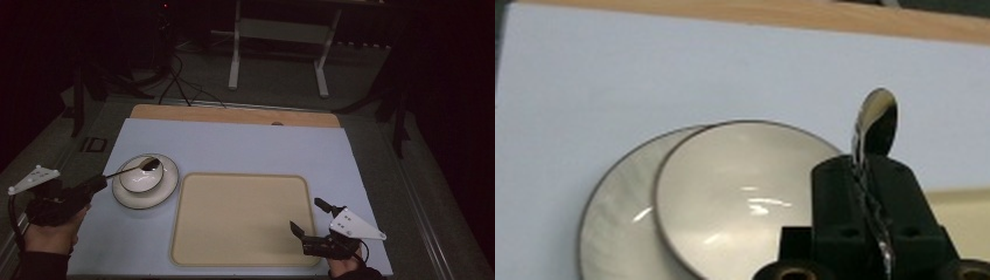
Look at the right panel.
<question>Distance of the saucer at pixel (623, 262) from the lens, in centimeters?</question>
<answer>Approx. 27.5 cm.</answer>
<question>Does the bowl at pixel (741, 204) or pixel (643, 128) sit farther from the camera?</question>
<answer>Pixel (643, 128).</answer>
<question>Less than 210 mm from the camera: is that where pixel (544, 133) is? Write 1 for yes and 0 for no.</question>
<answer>0</answer>
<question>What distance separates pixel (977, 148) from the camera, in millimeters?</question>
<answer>Approx. 419 mm.</answer>
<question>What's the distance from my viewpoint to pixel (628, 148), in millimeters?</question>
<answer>Approx. 348 mm.</answer>
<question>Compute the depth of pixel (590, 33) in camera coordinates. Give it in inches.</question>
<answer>Approx. 16.9 in.</answer>
